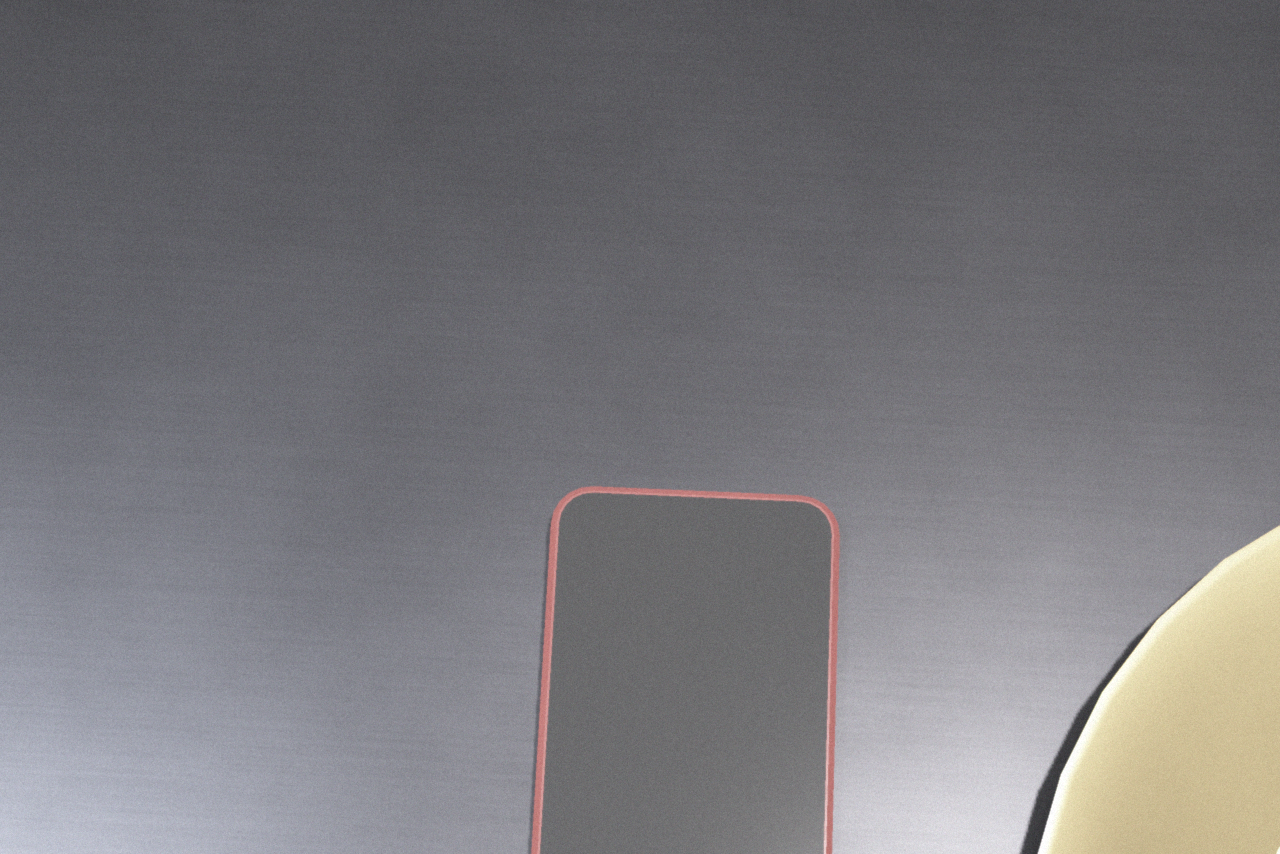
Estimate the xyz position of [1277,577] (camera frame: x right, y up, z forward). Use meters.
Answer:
(0.148, -0.035, 0.585)

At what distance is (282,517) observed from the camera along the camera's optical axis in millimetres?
609

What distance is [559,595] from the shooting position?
1.951ft

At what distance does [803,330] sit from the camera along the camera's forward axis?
2.044 ft

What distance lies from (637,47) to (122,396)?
158mm

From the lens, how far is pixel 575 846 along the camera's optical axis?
1.893 ft

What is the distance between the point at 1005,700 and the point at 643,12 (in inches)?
7.84

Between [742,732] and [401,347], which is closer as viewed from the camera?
[742,732]

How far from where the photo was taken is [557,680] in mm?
589

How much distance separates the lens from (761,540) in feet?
1.963

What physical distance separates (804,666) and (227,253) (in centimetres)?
17.8

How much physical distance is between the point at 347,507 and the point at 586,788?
91 millimetres

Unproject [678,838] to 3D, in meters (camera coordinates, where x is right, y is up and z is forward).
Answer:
(0.009, -0.094, 0.577)

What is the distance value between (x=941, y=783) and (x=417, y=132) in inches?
8.23

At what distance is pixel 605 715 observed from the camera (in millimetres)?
586

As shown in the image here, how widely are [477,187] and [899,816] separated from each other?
0.618 feet

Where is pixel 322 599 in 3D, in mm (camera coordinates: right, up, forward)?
(-76, -41, 603)

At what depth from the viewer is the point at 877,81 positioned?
25.32 inches

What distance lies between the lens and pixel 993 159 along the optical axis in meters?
0.636
